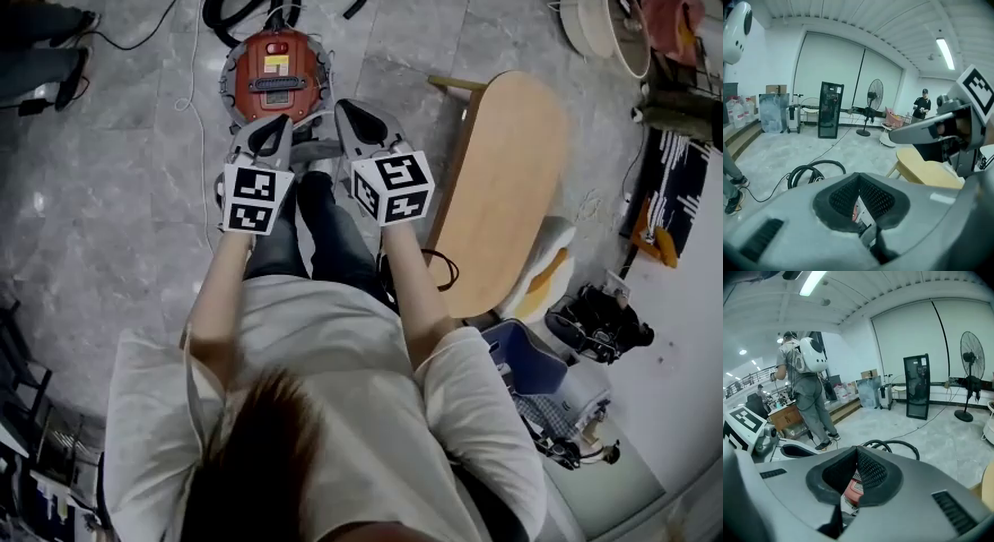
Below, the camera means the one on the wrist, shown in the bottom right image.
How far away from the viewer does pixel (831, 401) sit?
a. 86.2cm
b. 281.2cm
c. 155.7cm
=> b.
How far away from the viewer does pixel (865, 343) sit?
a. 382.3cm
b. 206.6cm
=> b.
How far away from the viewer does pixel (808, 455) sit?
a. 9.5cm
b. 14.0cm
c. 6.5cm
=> b.
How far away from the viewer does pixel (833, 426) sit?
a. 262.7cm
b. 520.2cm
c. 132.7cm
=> c.
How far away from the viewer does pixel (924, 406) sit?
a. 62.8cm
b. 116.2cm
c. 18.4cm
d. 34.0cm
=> b.
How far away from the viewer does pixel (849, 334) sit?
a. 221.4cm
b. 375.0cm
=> a.
